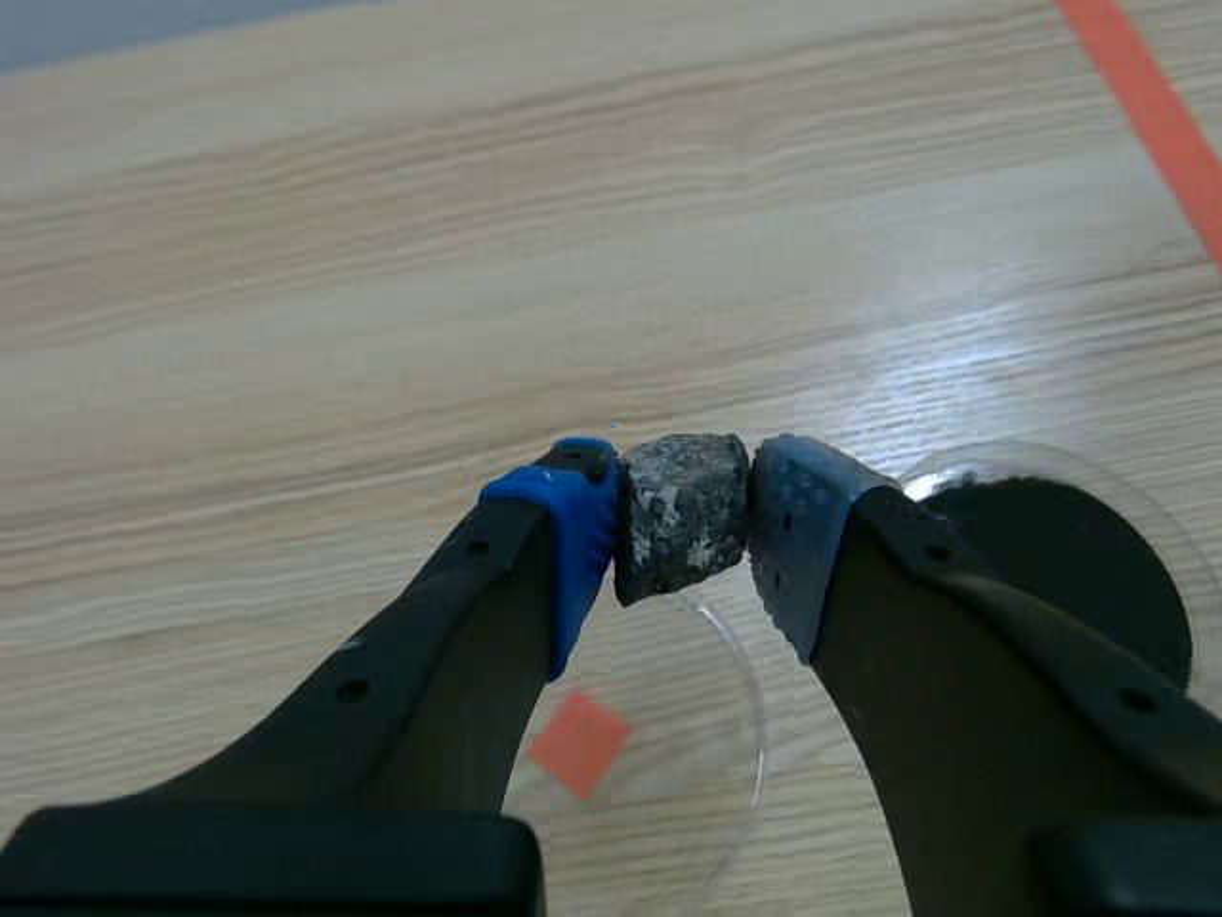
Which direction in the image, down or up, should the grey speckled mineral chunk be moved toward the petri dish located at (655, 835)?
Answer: down
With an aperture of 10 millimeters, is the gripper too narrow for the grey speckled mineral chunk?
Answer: yes
